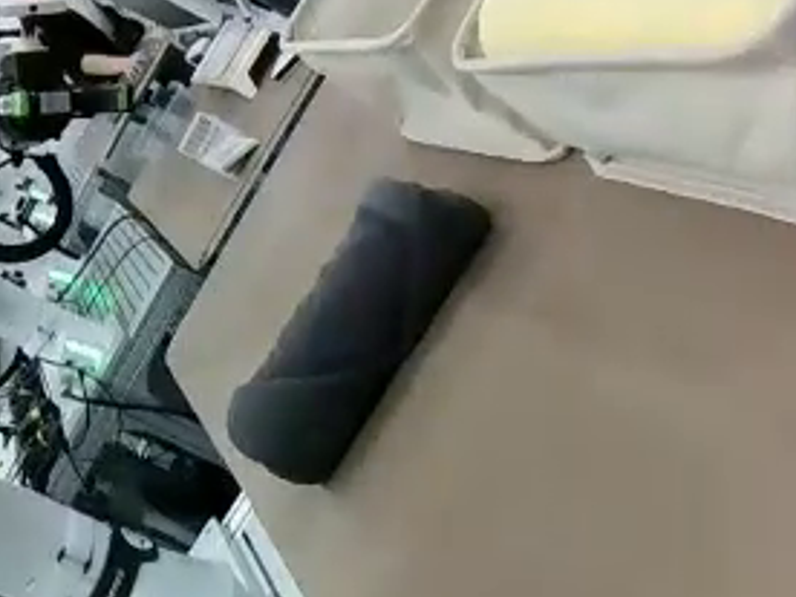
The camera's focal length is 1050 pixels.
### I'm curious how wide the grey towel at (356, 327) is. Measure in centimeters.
7.7

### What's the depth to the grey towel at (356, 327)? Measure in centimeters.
66.1

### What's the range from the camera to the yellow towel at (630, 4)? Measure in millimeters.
402

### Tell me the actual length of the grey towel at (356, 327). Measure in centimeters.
21.3

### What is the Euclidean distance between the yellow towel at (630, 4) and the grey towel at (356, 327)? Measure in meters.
0.300

